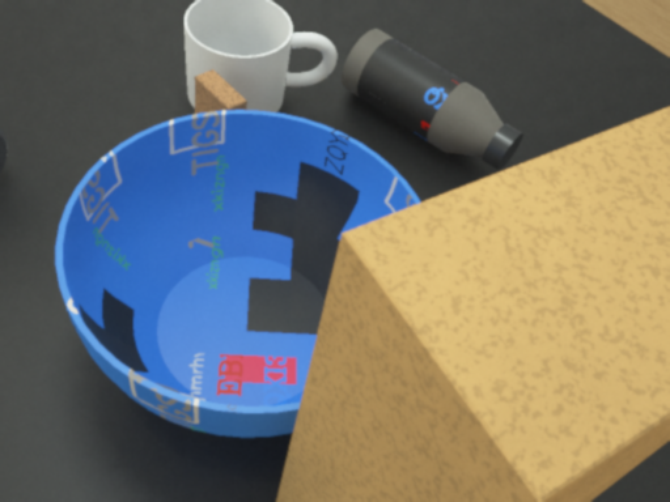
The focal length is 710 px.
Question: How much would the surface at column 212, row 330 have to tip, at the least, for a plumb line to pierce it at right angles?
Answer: 0 degrees

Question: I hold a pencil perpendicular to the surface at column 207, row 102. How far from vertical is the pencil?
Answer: 90 degrees

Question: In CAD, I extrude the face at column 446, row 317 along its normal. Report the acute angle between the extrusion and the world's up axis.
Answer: 0 degrees

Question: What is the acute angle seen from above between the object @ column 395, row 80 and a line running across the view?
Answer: 39 degrees

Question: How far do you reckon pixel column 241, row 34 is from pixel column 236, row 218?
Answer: 17.2 centimetres

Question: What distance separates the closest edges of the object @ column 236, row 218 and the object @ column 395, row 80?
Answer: 11.2 centimetres

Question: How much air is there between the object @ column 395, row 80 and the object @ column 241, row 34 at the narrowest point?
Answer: 0.6 centimetres

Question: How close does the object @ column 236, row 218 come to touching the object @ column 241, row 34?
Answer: 7.8 centimetres

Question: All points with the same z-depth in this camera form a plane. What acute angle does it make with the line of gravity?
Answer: 52 degrees

